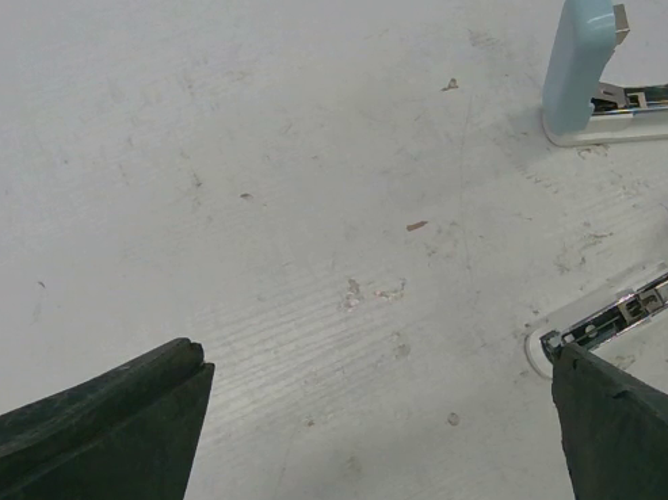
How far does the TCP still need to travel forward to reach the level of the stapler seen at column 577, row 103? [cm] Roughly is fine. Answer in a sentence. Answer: In the pointing direction, the distance still to close between the jaws and the stapler seen at column 577, row 103 is 18 centimeters.
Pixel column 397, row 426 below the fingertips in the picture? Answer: Yes.
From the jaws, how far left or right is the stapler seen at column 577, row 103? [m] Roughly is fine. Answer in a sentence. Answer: The left/right displacement of the stapler seen at column 577, row 103 relative to the tool tip is 0.10 meters to the right.
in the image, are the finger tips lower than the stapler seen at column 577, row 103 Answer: Yes.
